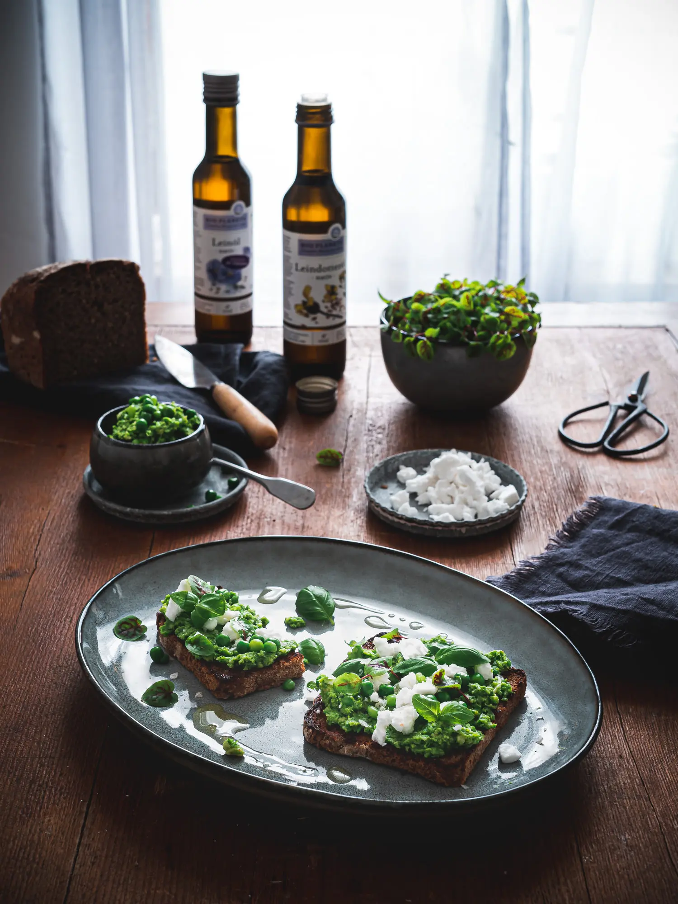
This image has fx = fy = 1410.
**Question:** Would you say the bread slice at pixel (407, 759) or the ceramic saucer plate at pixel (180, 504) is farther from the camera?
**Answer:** the ceramic saucer plate

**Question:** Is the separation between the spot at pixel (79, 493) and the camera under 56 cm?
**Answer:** nope

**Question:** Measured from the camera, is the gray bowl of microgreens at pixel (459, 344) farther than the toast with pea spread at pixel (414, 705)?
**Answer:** yep

